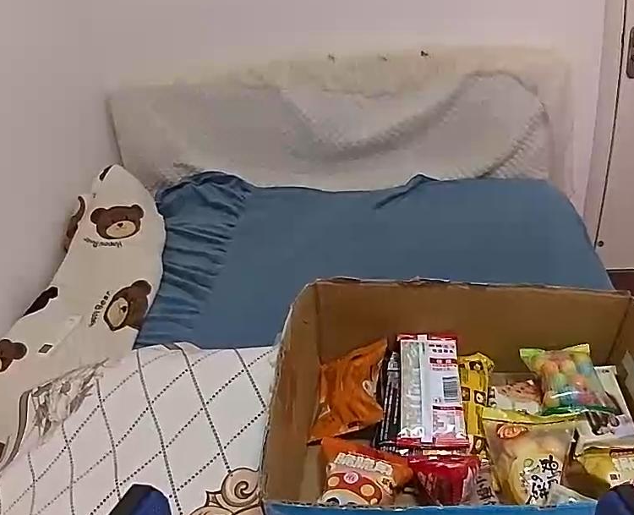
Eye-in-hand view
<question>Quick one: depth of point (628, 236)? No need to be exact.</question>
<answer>Around 183 centimetres</answer>
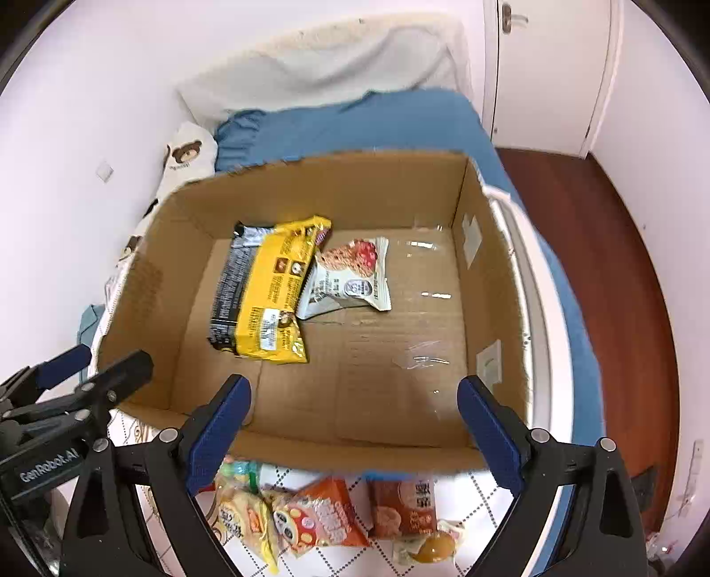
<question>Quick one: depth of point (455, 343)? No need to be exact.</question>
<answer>Around 24 centimetres</answer>
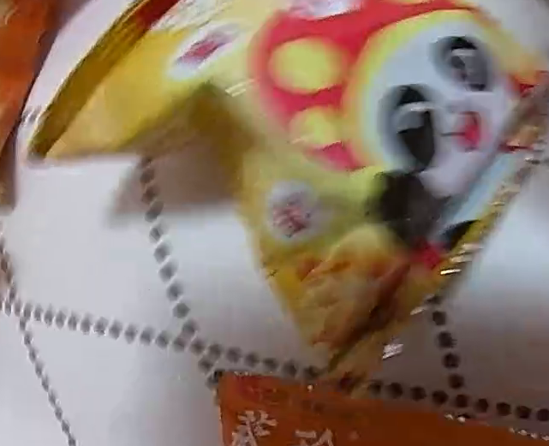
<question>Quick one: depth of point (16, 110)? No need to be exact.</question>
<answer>Around 15 centimetres</answer>
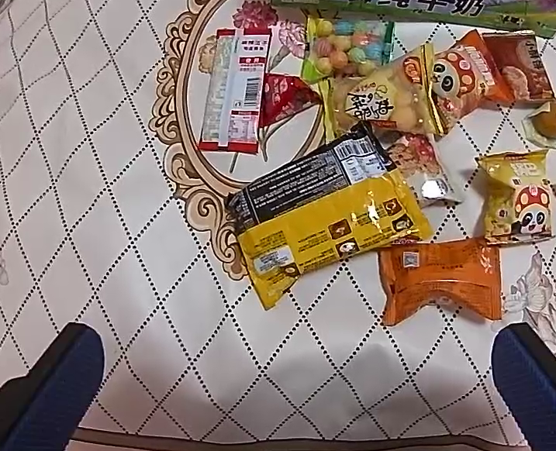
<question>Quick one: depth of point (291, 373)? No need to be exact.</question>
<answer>Around 42 centimetres</answer>
